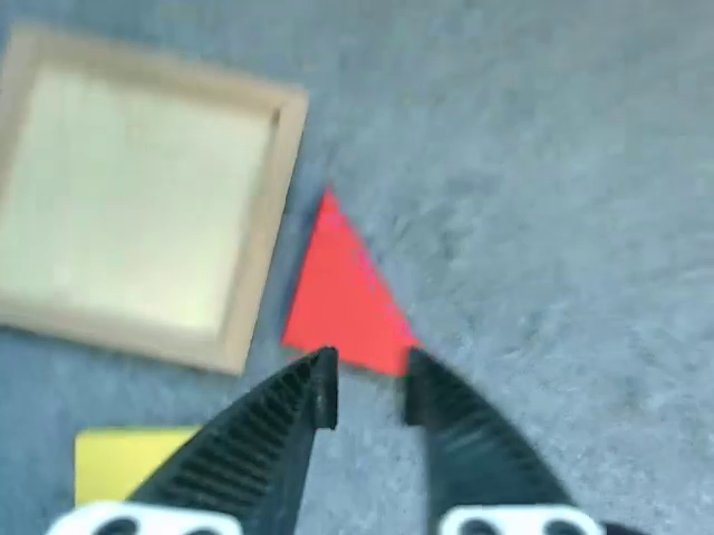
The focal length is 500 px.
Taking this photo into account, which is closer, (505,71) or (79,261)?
(79,261)

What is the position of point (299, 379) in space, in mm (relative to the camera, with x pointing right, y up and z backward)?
(-16, -25, -113)

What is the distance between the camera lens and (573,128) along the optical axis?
22.8cm

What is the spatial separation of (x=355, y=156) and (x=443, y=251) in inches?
2.22

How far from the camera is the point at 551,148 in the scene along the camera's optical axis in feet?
0.74

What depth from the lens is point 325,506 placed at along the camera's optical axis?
0.21m

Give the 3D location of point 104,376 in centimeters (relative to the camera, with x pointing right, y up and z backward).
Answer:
(-10.8, -4.4, -20.6)

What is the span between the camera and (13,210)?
202 millimetres

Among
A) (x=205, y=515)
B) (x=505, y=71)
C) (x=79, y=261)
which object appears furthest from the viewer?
(x=505, y=71)

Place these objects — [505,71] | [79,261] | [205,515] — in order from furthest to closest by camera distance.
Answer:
[505,71]
[79,261]
[205,515]

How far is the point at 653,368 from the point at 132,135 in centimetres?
24.8

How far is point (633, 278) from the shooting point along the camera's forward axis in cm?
22.8

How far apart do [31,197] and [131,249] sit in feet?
0.14

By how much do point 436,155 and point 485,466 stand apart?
0.16 m

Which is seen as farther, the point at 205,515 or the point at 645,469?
the point at 645,469

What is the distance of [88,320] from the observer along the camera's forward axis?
20.1cm

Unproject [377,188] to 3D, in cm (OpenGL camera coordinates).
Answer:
(0.4, 3.4, -21.8)

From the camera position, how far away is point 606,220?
0.23 m

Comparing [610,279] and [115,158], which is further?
[610,279]

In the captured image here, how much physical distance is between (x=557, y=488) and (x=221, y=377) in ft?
0.52

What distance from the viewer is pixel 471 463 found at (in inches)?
3.47

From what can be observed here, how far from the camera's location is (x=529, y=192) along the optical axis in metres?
0.23

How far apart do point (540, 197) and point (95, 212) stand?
0.620 ft
